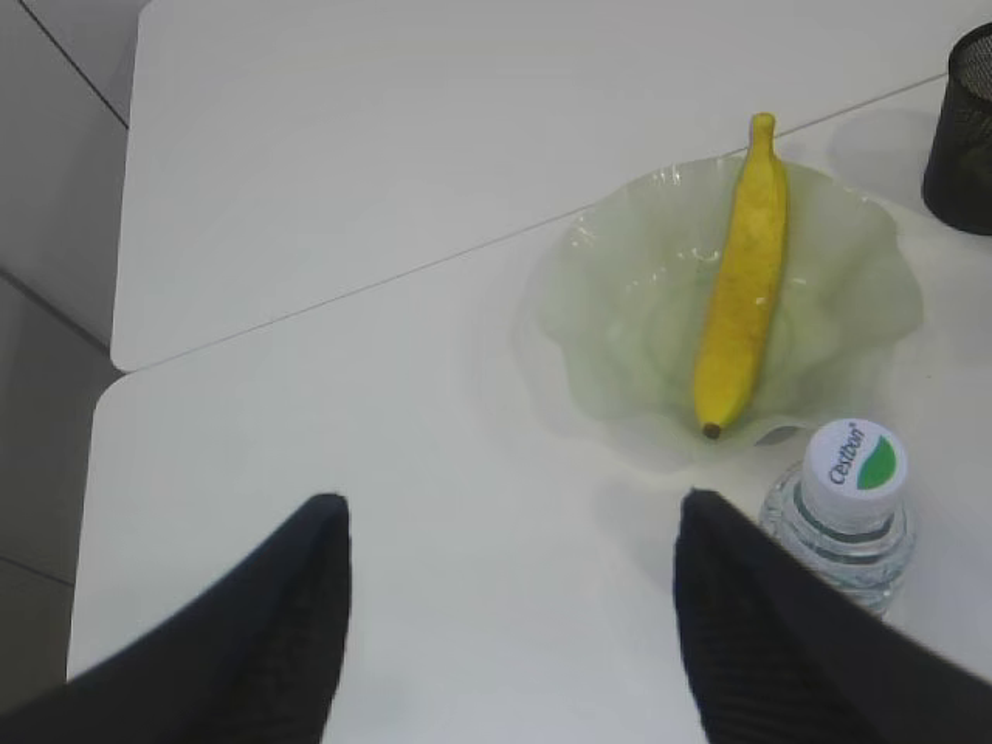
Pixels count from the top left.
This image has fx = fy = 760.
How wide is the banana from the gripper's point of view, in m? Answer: 0.038 m
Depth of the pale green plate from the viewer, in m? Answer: 0.518 m
